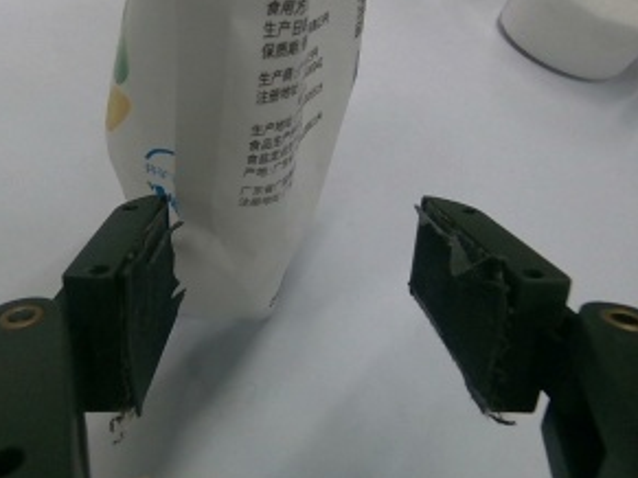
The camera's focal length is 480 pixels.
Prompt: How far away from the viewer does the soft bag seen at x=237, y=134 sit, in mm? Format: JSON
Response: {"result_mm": 78}

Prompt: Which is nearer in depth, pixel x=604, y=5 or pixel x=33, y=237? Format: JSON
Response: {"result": "pixel x=33, y=237"}

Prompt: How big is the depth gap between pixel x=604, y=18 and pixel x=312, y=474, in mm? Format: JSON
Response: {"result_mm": 149}

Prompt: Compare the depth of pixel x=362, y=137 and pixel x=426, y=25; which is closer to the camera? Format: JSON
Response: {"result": "pixel x=362, y=137"}

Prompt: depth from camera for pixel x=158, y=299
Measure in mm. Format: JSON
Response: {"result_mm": 86}

